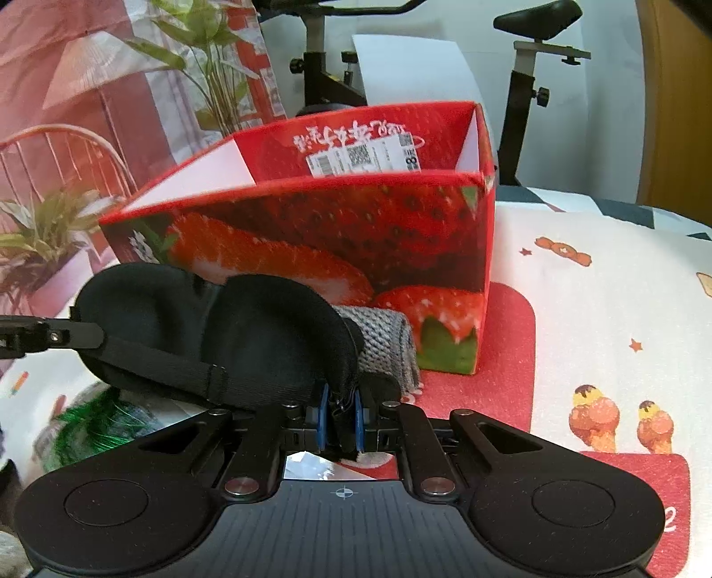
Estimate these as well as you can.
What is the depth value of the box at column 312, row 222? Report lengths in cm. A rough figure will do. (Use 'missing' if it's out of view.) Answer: I'd estimate 16 centimetres.
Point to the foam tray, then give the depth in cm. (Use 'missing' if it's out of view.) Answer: missing
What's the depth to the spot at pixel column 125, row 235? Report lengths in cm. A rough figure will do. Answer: Somewhere near 23 centimetres.
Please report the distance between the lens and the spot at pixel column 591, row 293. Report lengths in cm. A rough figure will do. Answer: Somewhere near 22 centimetres.
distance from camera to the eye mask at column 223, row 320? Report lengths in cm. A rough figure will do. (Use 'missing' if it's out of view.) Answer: It's roughly 18 centimetres from the lens.
